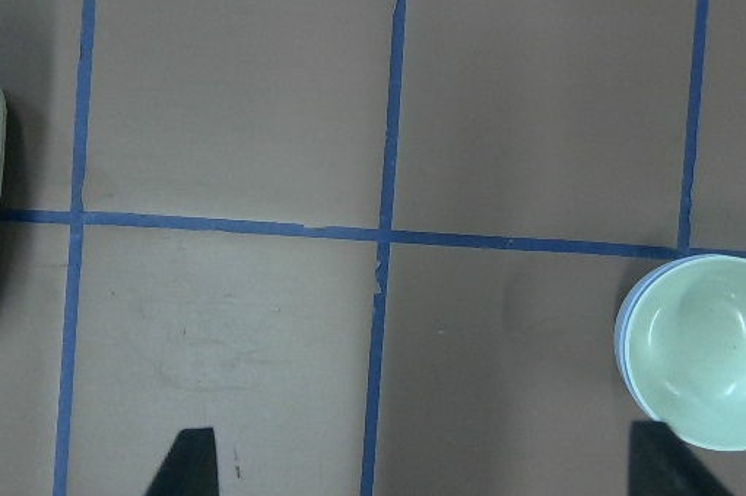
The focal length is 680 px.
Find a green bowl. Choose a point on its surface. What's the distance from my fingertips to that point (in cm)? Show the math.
Where the fingertips would meet: at (418, 438), depth ≈ 16.0 cm
Green bowl: at (720, 347), depth ≈ 53.2 cm
Ahead = object depth - fingertip depth = 53.2 - 16.0 = 37.2 cm
Right of the fingertips ≈ 26.6 cm
Down from the fingertips ≈ 6.4 cm
Total distance = √(ahead² + right² + down²) = √(37.2² + 26.6² + 6.4²) = 46.2 cm
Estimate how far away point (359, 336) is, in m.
0.53
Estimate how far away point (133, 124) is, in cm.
52.4
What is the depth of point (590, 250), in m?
0.55
